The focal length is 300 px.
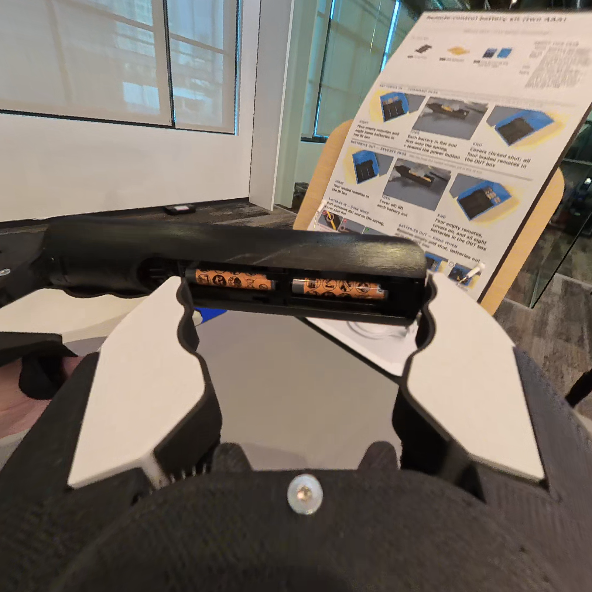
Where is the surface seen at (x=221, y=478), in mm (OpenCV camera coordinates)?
(-13, 32, 54)

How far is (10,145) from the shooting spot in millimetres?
2075

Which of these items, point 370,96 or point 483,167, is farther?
point 370,96

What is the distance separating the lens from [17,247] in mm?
178

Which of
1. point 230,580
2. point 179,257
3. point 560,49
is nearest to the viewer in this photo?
point 230,580

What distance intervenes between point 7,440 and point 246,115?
11.842 ft

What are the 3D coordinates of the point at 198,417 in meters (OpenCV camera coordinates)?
(-0.022, 0.028, 0.071)

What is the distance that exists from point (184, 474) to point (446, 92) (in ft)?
1.714

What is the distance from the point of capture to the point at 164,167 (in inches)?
112.90

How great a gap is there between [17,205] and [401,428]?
3.054 meters

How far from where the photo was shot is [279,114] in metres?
3.073

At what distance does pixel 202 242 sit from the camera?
0.441 ft

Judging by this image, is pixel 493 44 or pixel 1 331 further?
pixel 493 44

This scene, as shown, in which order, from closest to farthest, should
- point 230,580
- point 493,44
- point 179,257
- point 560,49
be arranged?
point 230,580
point 179,257
point 560,49
point 493,44

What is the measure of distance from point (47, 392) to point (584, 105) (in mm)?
552

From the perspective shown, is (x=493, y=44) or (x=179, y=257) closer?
(x=179, y=257)

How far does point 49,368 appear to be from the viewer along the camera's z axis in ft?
0.502

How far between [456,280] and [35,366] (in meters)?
0.412

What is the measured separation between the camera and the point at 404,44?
1.505 ft

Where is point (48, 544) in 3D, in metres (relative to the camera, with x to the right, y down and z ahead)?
(-0.039, 0.040, 0.051)

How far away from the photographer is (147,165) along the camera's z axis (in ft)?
9.031

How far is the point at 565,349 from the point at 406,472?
259.7 cm

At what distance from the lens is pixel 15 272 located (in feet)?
0.535
